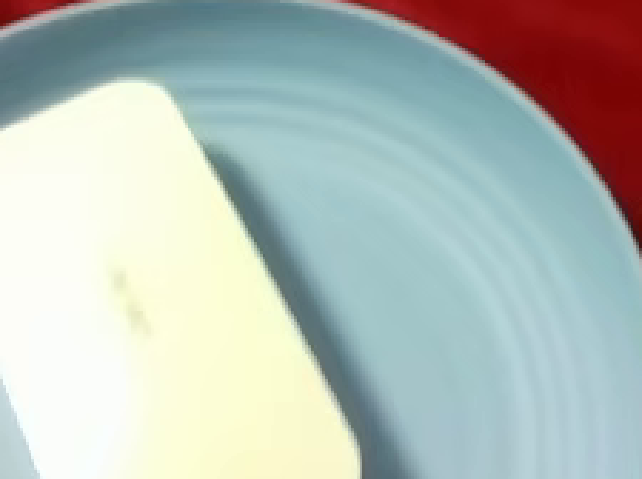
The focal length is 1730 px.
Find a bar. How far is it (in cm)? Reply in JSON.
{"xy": [146, 346], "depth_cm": 38.3}
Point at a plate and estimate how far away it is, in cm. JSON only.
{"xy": [526, 249], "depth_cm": 40.8}
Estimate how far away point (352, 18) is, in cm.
43.4
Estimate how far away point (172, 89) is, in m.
0.445
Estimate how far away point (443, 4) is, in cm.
47.0
